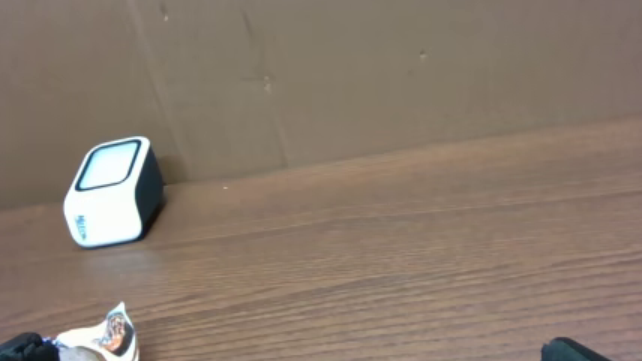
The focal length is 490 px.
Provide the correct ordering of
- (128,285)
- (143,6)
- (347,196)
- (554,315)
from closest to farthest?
(554,315) < (128,285) < (347,196) < (143,6)

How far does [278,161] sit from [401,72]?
19.9 centimetres

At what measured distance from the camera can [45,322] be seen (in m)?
0.448

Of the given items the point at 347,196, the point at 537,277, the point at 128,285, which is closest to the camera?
the point at 537,277

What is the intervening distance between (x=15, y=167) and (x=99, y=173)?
25.9 cm

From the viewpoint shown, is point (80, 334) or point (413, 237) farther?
point (413, 237)

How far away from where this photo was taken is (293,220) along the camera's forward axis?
1.707 ft

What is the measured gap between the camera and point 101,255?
54.4 cm

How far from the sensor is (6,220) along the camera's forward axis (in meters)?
0.710

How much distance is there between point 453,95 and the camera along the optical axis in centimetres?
58.6

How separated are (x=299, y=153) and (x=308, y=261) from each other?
0.230 m

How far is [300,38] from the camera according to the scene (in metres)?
0.581

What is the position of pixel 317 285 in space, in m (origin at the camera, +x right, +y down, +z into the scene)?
(-0.004, 0.089, 0.412)

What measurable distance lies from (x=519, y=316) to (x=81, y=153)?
0.624m

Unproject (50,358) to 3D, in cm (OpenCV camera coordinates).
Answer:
(-5.0, 3.3, 8.8)

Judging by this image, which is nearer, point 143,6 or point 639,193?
point 639,193

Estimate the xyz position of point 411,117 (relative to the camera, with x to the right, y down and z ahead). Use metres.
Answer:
(0.112, -0.078, 0.605)

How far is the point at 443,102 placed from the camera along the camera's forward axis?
0.593m

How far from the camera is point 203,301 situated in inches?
16.77

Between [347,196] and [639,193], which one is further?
[347,196]

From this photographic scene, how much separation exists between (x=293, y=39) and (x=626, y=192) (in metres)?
0.382

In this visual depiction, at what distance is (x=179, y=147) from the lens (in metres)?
0.671

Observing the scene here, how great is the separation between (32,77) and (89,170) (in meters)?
0.191
